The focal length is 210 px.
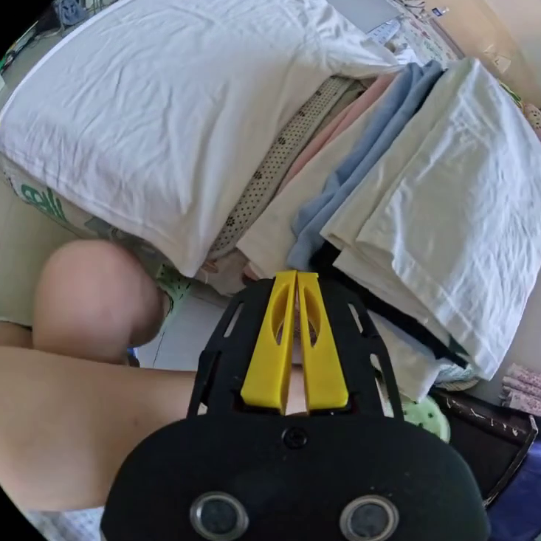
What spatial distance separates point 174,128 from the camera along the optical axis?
21.6 centimetres

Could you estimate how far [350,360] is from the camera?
0.07m

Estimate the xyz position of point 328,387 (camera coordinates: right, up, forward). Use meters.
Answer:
(0.018, -0.038, 0.059)

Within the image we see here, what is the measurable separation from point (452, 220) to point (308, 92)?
11.76 inches

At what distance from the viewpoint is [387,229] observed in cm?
14.6

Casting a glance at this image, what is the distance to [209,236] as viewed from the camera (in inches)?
9.66

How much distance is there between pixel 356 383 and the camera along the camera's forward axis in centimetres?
5.8

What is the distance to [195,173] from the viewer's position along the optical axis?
8.97 inches

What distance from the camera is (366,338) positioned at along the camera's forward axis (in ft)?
0.24

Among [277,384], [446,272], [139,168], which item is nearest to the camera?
[277,384]

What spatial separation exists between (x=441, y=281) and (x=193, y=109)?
335 mm

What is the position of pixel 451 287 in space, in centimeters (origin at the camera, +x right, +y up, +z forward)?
(14.6, -1.2, 12.9)

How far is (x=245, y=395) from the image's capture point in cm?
6.0

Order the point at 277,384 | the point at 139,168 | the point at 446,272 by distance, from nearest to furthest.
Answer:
1. the point at 277,384
2. the point at 446,272
3. the point at 139,168

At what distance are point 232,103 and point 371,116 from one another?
7.45 inches

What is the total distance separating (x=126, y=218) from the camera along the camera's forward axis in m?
0.24

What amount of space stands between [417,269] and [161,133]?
31.2 centimetres

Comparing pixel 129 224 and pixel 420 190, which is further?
pixel 129 224

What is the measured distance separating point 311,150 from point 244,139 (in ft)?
0.28

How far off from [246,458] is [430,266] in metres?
0.17

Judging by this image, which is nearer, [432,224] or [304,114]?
[432,224]

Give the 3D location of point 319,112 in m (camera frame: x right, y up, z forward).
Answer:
(0.072, 0.265, 0.288)

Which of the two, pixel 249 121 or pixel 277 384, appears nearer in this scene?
pixel 277 384
